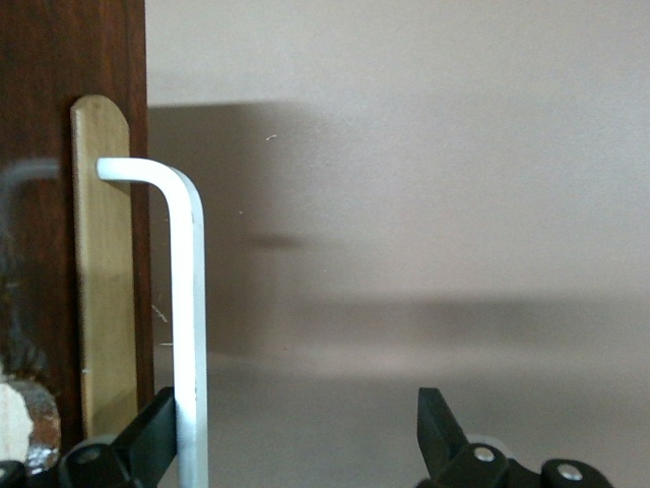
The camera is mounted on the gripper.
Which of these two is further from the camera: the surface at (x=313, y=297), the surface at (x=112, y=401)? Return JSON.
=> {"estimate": "surface at (x=313, y=297)"}
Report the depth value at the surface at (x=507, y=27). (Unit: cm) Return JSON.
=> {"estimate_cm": 24.7}
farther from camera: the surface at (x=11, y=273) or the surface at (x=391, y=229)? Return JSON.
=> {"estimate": "surface at (x=391, y=229)"}
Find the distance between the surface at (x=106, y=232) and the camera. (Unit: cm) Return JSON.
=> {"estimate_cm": 14.0}
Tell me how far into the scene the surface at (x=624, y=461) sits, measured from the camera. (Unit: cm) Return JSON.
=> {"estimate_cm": 25.9}
